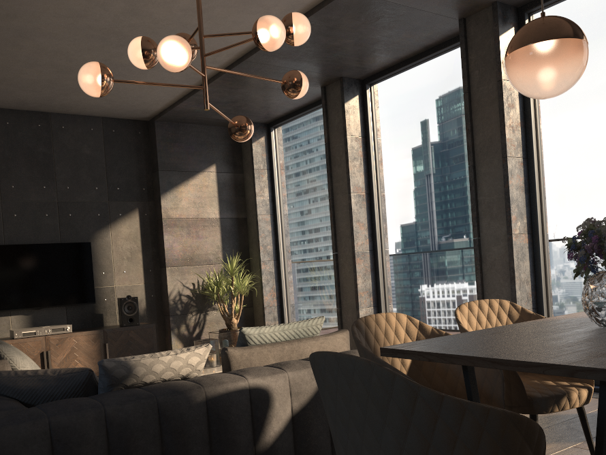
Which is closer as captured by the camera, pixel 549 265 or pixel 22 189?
pixel 549 265

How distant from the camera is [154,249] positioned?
7559 mm

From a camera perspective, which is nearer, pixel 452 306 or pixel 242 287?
pixel 452 306

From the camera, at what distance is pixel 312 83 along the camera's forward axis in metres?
6.53

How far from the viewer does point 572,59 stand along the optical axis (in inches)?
70.2

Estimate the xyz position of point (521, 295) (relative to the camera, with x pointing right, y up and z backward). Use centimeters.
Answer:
(172, -53, -469)

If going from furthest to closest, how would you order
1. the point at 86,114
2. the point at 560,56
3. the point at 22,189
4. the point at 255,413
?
the point at 86,114 > the point at 22,189 > the point at 255,413 > the point at 560,56

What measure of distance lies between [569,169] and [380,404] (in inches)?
152

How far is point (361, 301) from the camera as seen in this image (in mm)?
6231

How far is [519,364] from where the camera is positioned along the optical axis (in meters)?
1.51

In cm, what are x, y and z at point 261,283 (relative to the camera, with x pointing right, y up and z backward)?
(-55, -73, -781)

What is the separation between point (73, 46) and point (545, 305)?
4429 mm

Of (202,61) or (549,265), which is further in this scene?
(549,265)

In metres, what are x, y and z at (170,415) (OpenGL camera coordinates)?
(-0.54, -0.76, -2.38)

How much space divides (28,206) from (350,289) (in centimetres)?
370

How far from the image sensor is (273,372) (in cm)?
273

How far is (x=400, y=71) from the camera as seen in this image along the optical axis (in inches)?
241

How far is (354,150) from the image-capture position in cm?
637

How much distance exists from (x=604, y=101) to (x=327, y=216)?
3391 millimetres

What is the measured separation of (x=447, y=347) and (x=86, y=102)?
5938 mm

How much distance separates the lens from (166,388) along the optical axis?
2.46 metres

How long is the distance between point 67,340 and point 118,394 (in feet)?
14.4

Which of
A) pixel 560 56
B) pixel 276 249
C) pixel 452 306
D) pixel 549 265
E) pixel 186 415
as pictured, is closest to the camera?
pixel 560 56
